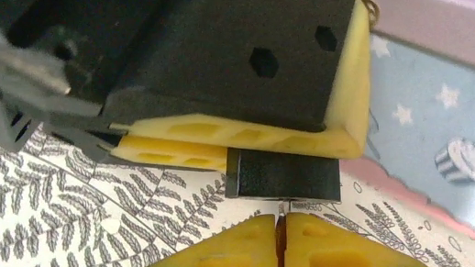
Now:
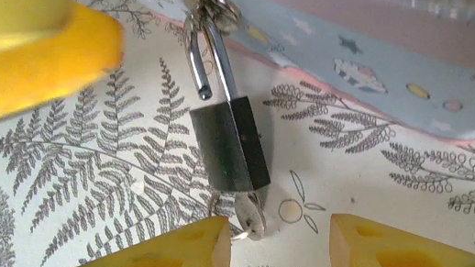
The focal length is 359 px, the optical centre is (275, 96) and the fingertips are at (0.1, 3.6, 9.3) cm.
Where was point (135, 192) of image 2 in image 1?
[106, 229]
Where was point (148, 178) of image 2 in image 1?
[126, 218]
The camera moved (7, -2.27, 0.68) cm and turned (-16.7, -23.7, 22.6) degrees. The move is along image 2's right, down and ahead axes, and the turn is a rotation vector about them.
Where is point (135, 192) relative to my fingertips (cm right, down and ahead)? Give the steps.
In image 1: (106, 229)
Lens distortion: small
With the camera's turn undone = (106, 229) rotated by (16.7, 23.7, -22.6) degrees = (303, 134)
Disparity in x = 303 - 135 = 168 px
Pixels from centre = 303 - 275 = 28 px
Depth = (focal length · move right - pixels from centre · move ahead) / disparity = (359 · 7 - 28 · 0.68) / 168 = (2513 - 19.04) / 168 = 2493.96 / 168 = 14.8 cm
Right of the camera = (x - centre x) · depth / focal length = (135 - 275) · 14.8 / 359 = -5.8 cm
Down from the camera = (y - centre y) · depth / focal length = (192 - 96) · 14.8 / 359 = 4.0 cm
Offset = (right, down, depth) - fingertips = (-5.8, 4.0, 14.8) - (0.1, 3.6, 9.3) = (-5.9, 0.4, 5.5) cm
Between the fingers? no
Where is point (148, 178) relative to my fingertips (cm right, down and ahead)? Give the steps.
In image 1: (126, 218)
Lens distortion: small
With the camera's turn undone = (126, 218) rotated by (16.7, 23.7, -22.6) degrees = (315, 121)
Disparity in x = 315 - 148 = 167 px
Pixels from centre = 315 - 275 = 40 px
Depth = (focal length · move right - pixels from centre · move ahead) / disparity = (359 · 7 - 40 · 0.68) / 167 = (2513 - 27.2) / 167 = 2485.8 / 167 = 14.9 cm
Right of the camera = (x - centre x) · depth / focal length = (148 - 275) · 14.9 / 359 = -5.3 cm
Down from the camera = (y - centre y) · depth / focal length = (178 - 96) · 14.9 / 359 = 3.4 cm
Offset = (right, down, depth) - fingertips = (-5.3, 3.4, 14.9) - (0.1, 3.6, 9.3) = (-5.4, -0.2, 5.6) cm
Between the fingers? no
